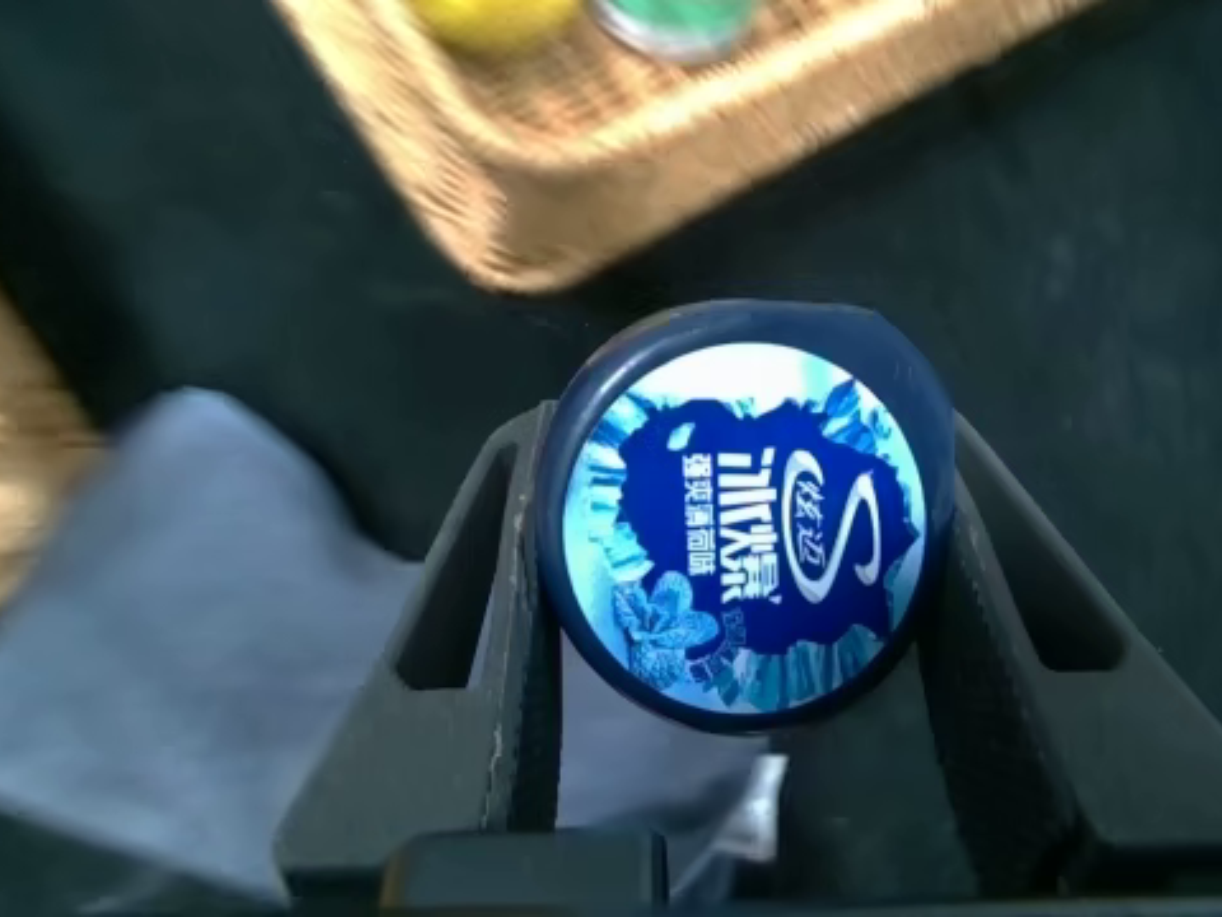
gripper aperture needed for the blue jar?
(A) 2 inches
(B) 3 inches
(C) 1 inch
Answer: (A) 2 inches
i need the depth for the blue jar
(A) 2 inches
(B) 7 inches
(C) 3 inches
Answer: (C) 3 inches
